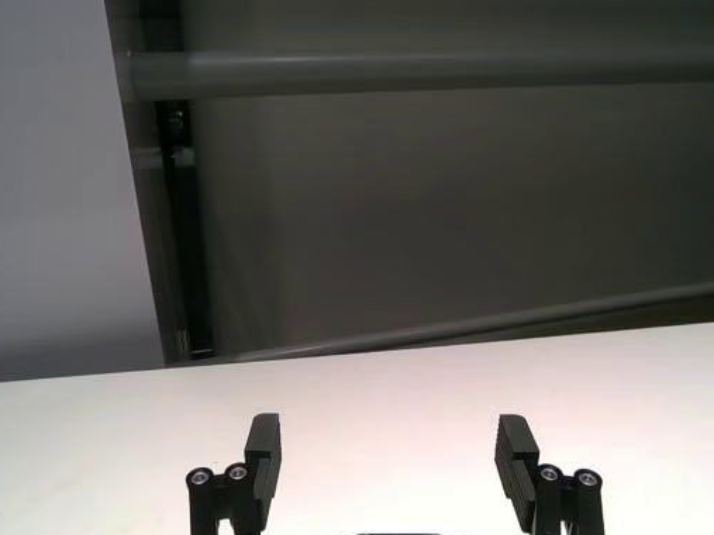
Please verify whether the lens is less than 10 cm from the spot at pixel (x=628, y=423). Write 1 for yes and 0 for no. 0
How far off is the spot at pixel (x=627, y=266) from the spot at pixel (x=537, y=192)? around 27.1 cm
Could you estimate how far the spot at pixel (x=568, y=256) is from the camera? around 102.3 cm
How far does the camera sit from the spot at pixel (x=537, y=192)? around 96.0 cm
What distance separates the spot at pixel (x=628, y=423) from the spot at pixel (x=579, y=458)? around 5.6 cm
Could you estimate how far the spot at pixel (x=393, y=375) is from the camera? around 42.5 cm
